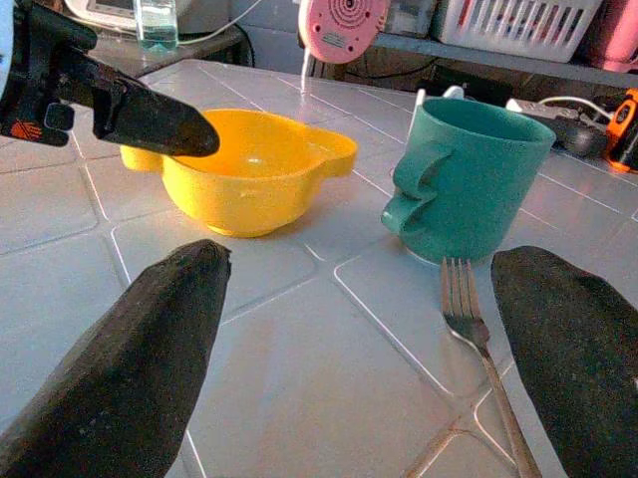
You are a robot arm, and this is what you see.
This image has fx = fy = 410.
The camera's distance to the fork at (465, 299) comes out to 23 cm.
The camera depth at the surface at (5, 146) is 33 cm.
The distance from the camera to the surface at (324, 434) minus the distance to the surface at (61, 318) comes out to -3 cm.
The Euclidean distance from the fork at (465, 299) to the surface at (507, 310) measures 14 cm.
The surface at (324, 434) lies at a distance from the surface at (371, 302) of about 8 cm.
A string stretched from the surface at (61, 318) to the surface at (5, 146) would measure 22 cm.
